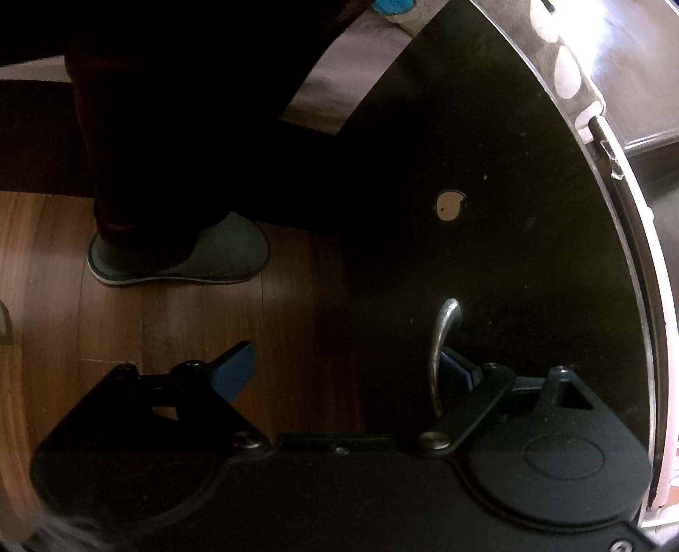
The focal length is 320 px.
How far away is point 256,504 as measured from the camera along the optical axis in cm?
3.9

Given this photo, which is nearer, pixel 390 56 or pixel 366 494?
pixel 366 494

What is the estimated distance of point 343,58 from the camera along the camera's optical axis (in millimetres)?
252

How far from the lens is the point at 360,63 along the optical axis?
0.26m

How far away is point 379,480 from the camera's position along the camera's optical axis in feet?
0.15

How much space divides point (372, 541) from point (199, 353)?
1.482 feet

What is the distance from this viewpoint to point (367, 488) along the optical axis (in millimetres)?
44

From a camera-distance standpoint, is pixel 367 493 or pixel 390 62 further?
pixel 390 62

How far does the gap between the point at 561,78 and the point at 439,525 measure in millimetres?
506

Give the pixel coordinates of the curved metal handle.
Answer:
[436, 348]

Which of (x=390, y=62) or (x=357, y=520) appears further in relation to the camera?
(x=390, y=62)

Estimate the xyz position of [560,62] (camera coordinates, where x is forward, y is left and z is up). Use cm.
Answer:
(28.5, -30.5, 30.6)

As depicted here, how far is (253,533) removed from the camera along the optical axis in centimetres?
3.3

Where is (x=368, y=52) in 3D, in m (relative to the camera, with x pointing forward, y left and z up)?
(0.250, -0.024, 0.222)

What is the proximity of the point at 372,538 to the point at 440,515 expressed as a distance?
1.1cm

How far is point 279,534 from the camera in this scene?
0.111 ft

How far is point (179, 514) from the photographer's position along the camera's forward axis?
0.03 meters

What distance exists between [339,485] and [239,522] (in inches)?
0.71

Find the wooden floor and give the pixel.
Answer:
(127, 331)
